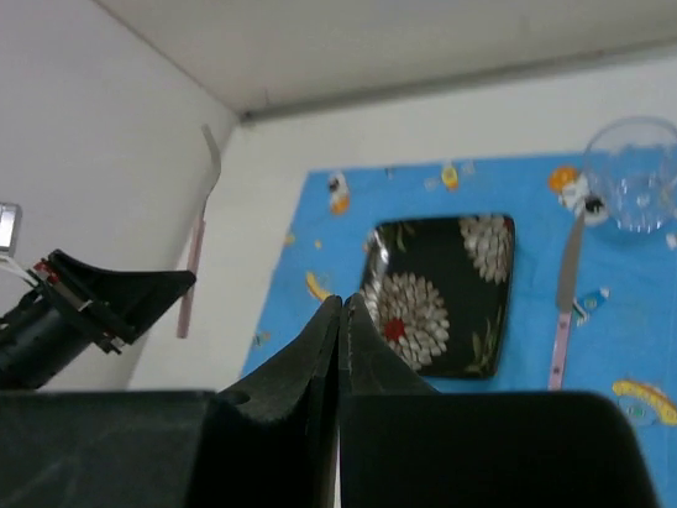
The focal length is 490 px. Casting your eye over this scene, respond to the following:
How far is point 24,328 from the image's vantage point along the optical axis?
393 millimetres

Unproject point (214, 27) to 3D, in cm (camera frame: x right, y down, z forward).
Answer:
(-20.1, -36.7, 78.8)

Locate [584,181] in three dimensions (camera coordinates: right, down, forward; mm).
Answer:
(274, -81, 526)

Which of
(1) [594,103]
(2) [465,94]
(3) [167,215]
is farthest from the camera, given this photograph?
(3) [167,215]

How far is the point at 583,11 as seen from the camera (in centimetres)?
55.1

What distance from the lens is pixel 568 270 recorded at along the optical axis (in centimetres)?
49.7

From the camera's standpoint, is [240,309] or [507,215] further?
[240,309]

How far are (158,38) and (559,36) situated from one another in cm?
66.1

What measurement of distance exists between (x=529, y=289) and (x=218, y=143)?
0.709m

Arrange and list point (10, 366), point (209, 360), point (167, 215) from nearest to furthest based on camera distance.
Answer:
point (10, 366) < point (209, 360) < point (167, 215)

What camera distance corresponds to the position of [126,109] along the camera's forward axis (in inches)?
33.50

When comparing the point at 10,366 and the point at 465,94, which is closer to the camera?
the point at 10,366

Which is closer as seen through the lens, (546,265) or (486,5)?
(546,265)

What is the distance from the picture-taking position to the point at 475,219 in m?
0.562

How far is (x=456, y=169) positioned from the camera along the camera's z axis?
2.077ft

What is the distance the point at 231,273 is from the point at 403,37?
17.79 inches

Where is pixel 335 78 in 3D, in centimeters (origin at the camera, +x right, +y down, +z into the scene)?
(-0.5, -29.4, 81.2)

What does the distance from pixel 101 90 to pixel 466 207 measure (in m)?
0.631

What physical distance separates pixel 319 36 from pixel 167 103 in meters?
0.340

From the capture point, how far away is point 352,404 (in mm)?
34

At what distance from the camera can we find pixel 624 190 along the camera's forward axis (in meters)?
0.487

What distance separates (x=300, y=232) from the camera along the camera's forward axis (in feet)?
2.474

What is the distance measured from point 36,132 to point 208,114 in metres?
0.314
